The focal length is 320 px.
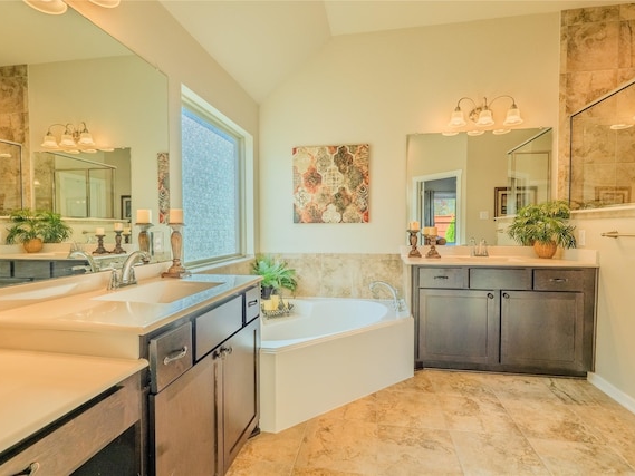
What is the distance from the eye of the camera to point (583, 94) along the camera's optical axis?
9.08 feet

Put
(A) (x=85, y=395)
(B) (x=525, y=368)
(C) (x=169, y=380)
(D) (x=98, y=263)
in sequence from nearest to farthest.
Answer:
(A) (x=85, y=395), (C) (x=169, y=380), (D) (x=98, y=263), (B) (x=525, y=368)

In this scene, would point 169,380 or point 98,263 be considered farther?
point 98,263

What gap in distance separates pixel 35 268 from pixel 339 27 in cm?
301

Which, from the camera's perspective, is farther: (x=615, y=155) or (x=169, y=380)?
(x=615, y=155)

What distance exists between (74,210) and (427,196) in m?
2.67

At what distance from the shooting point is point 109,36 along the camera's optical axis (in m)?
1.52

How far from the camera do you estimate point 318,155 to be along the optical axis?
126 inches

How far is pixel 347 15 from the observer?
2.81 meters

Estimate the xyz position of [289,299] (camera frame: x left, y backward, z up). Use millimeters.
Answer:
(268, -3111, -597)

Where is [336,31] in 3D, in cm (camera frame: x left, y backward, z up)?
(-18, -304, 197)

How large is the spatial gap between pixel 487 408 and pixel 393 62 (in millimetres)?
2977

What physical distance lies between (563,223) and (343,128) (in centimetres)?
213

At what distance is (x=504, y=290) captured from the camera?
242 centimetres

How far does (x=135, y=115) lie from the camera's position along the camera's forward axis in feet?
5.62

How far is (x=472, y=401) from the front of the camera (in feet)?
6.85

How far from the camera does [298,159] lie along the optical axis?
3257 millimetres

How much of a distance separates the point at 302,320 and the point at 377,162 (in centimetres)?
169

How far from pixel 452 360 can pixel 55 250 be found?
257 cm

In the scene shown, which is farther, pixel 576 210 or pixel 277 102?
pixel 277 102

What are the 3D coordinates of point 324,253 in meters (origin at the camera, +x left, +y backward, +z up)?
(-0.07, -3.25, -0.16)

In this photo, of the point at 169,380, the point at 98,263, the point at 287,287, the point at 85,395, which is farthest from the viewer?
the point at 287,287

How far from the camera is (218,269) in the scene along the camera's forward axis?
2.55 metres
